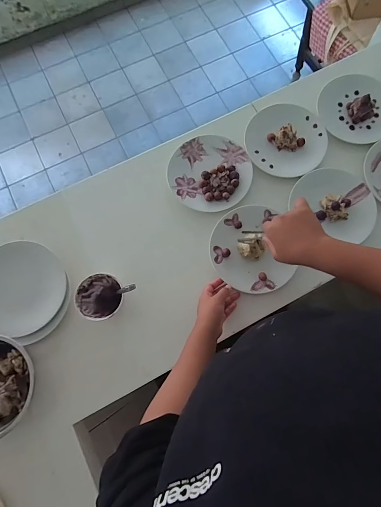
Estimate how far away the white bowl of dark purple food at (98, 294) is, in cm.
64.9
